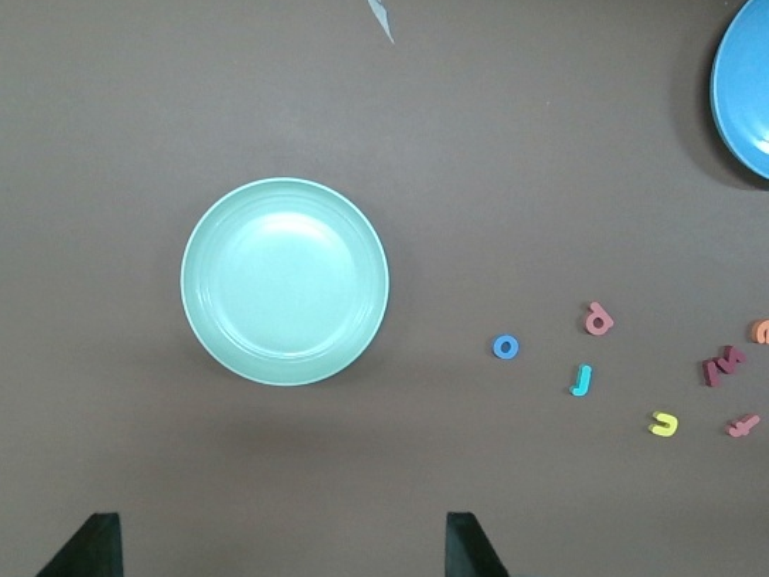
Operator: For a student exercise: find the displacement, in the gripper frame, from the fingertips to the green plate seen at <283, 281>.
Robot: Left: 1 inch, then up: 2 inches, then forward: 15 inches
